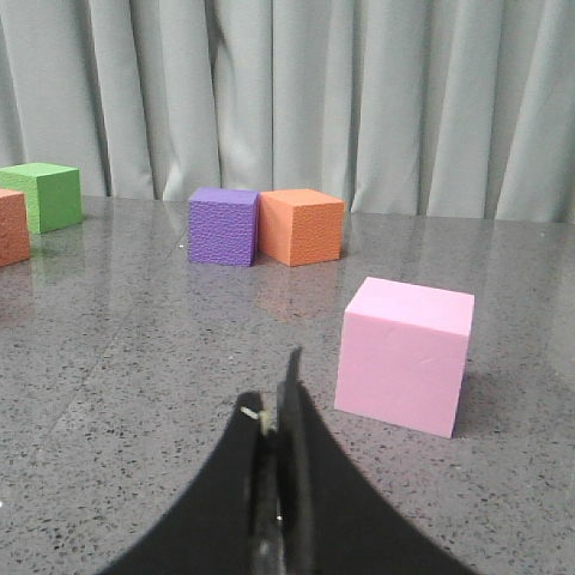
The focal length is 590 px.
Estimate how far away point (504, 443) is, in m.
0.304
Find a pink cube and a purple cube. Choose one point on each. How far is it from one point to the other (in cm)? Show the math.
Pink cube: at (406, 330), depth: about 29.6 cm
Purple cube: at (223, 215), depth: about 53.3 cm
Gap across the image: about 13.5 cm
Depth gap = 53.3 - 29.6 = 23.7 cm
Straight-line distance = sqrt(gap across the image^2 + depth gap^2) = sqrt(13.5^2 + 23.7^2) = 27.3 cm
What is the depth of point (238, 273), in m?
0.527
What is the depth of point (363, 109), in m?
0.734
